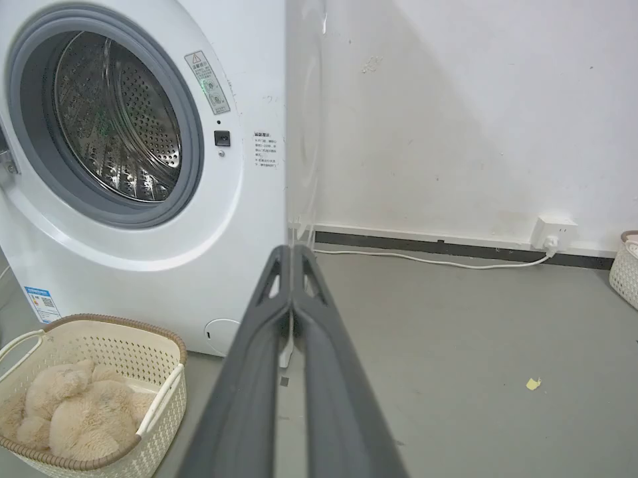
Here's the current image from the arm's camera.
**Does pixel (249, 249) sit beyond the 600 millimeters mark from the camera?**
no

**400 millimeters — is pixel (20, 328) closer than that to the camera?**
no

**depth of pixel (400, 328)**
805 millimeters.

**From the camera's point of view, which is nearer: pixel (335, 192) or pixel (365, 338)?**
The nearer one is pixel (365, 338).

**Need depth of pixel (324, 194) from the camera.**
It's roughly 1019 millimeters from the lens.

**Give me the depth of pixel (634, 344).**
Depth: 783 millimeters.

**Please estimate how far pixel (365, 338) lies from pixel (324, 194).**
454 millimeters

